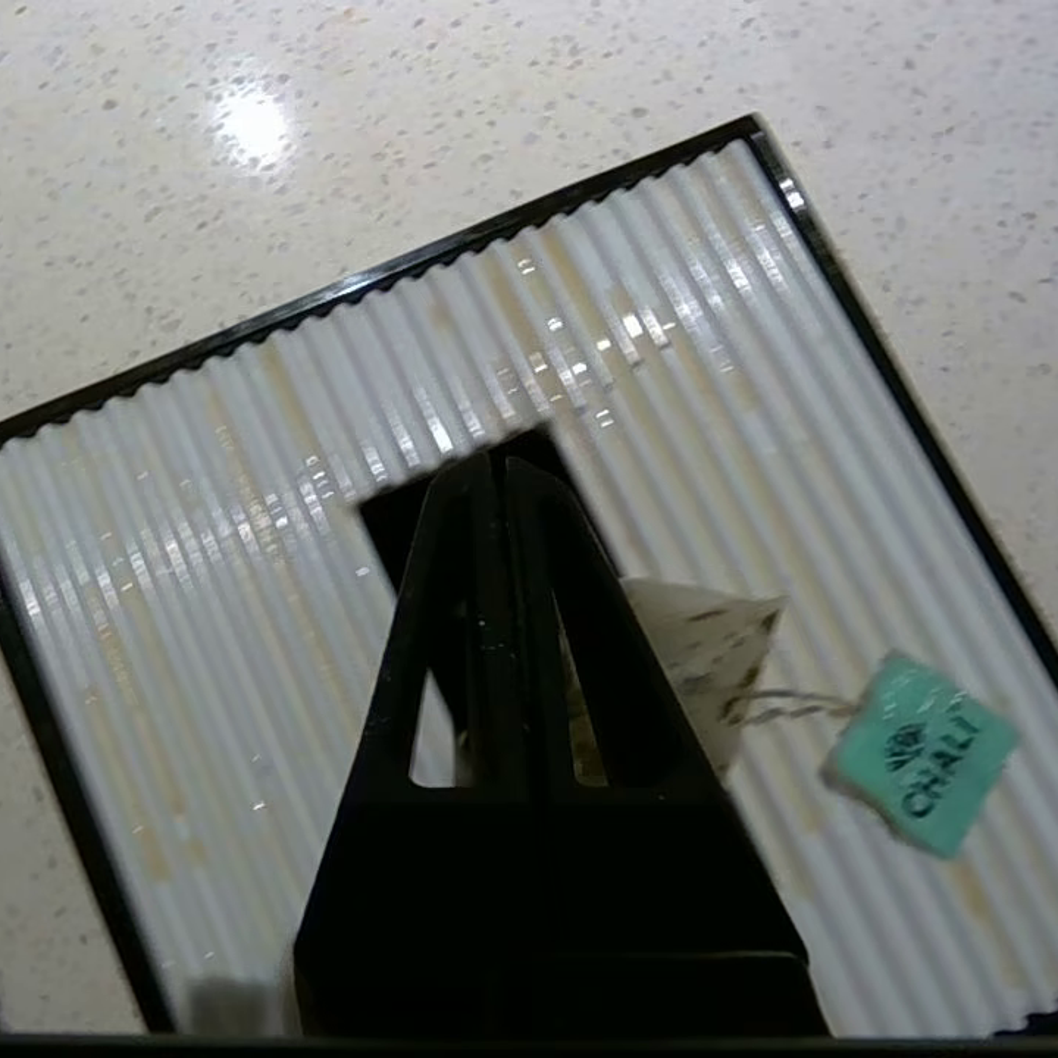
I'm curious how wide the teal tag is. In inches, please.
0.8in

From the camera, how far is the teal tag?
1) 2.7in 2) 9.0in 3) 1.5in 4) 4.9in
4)

